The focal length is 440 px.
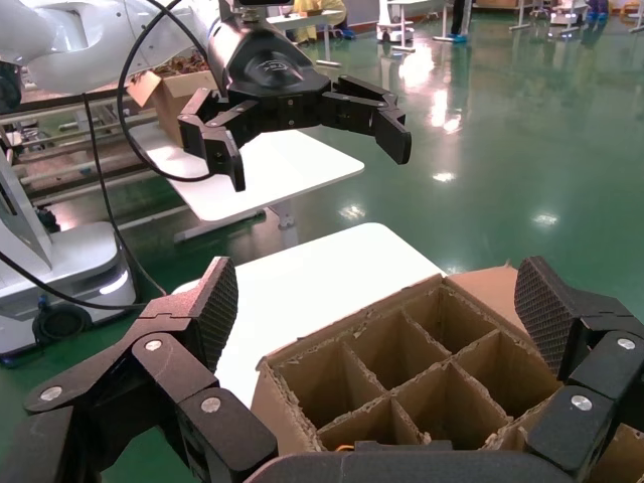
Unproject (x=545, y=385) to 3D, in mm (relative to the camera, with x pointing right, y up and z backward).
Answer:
(239, -154, -451)

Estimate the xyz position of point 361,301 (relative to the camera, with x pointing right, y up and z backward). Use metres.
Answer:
(0.081, -0.121, -0.883)

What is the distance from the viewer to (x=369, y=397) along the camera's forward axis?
46.5 centimetres

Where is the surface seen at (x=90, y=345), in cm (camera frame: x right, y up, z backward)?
(-74.9, -33.8, -145.3)

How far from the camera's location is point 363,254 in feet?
3.370

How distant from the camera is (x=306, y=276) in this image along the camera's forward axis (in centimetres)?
97.4

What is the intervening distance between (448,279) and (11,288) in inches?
49.75

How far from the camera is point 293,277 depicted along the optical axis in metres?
0.979

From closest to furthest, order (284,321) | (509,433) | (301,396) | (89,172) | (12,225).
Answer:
(509,433) < (301,396) < (284,321) < (12,225) < (89,172)

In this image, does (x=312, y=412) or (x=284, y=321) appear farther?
(x=284, y=321)

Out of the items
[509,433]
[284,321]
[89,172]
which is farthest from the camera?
[89,172]

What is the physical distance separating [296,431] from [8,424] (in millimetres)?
1218

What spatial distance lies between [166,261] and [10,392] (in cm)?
72.0

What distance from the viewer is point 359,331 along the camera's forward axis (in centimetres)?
51.0

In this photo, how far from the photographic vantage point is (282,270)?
3.291 ft

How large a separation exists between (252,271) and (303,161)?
0.630m

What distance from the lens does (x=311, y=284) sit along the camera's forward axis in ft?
3.114

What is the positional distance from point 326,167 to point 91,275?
2.638ft

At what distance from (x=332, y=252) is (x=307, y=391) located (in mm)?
570

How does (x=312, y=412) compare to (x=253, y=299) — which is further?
(x=253, y=299)

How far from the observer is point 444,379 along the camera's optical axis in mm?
462

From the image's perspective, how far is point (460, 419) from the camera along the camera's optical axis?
46.1 cm

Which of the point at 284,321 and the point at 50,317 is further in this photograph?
the point at 50,317
